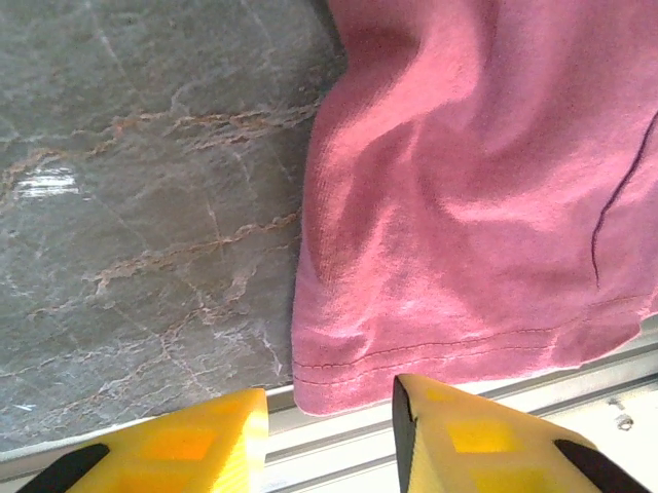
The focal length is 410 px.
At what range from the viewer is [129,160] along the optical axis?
0.263 feet

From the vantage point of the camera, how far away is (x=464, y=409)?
73mm

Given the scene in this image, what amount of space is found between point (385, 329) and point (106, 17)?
0.10 metres

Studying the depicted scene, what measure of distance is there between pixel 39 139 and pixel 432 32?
0.247 feet

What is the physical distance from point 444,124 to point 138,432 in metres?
0.09

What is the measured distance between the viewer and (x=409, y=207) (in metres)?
0.10

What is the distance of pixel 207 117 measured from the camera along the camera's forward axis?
80 mm

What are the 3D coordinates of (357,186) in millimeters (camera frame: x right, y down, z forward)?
(7, -14, 90)

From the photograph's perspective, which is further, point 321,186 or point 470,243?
point 470,243

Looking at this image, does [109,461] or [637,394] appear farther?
[637,394]

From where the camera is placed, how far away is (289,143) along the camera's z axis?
8.8 centimetres

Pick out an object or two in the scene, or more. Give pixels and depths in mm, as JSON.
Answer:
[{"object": "t-shirt", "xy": [473, 205], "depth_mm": 102}, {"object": "worktop", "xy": [41, 184], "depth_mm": 78}]

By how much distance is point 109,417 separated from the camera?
11.8 cm

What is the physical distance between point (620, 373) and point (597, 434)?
59 mm

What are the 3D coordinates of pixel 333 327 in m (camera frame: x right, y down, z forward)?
(0.003, 0.022, 0.109)

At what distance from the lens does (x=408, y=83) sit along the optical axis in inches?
3.09

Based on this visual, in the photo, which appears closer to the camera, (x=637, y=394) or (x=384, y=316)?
(x=384, y=316)

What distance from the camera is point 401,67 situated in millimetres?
76
